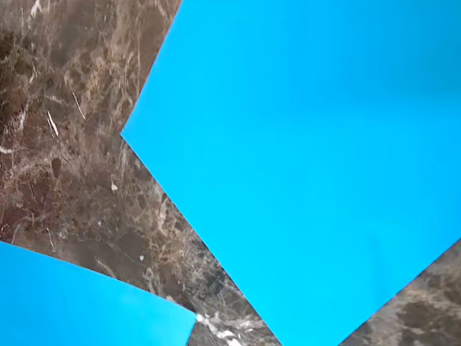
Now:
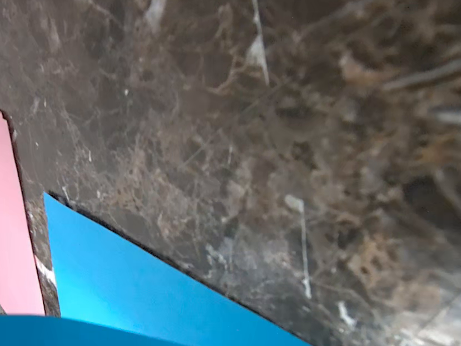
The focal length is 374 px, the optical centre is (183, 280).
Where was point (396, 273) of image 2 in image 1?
out of view
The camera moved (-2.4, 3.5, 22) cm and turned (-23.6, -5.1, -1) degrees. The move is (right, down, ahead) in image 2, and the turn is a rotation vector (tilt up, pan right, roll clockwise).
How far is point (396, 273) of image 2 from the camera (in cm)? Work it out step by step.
In image 1: out of view, so can't triangulate
Depth ≈ 7.6 cm
